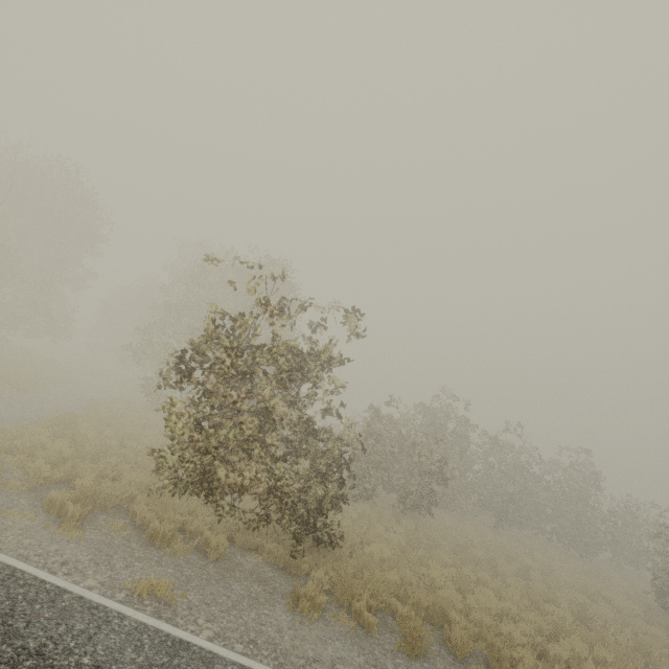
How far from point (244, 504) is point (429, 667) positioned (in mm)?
6263

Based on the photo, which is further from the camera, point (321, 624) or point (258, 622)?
point (321, 624)

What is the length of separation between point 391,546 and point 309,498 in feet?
18.1

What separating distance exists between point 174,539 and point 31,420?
933 cm

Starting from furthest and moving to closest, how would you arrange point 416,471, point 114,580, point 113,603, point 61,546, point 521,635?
point 416,471
point 521,635
point 61,546
point 114,580
point 113,603

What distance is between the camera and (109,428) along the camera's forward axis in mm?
13422

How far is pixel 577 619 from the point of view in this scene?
35.9 ft

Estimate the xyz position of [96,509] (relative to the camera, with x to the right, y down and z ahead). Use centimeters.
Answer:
(-517, 380, 727)

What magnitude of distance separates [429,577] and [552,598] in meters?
5.06

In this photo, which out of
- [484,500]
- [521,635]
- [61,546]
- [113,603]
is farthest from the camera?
[484,500]

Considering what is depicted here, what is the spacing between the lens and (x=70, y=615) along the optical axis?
14.0 feet

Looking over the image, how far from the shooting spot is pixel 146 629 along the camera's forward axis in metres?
4.50

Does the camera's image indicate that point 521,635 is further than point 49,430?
No

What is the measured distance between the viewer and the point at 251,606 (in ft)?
19.7

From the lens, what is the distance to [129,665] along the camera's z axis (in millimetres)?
3871

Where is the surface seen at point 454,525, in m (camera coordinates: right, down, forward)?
(6.60, 10.52, 18.44)

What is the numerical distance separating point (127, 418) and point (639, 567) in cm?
3309

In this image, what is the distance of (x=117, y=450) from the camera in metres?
10.1

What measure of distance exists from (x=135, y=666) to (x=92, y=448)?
7.77 metres

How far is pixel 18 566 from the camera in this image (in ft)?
15.8

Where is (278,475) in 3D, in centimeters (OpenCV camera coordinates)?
(-130, 328, 780)

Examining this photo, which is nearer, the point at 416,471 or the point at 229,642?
the point at 229,642

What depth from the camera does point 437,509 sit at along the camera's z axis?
21672 mm
